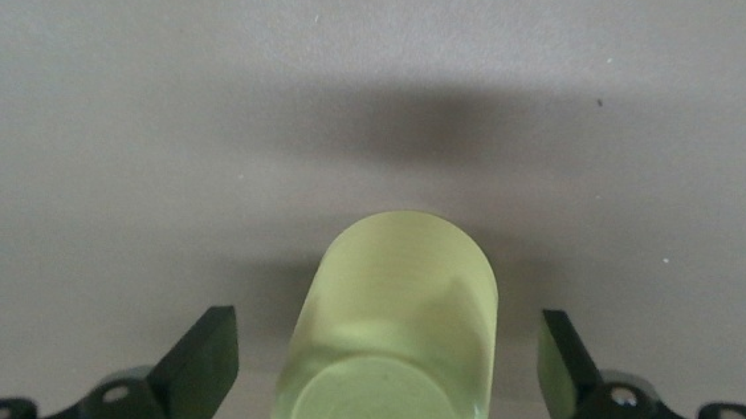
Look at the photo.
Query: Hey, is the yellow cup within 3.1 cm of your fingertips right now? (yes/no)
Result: No.
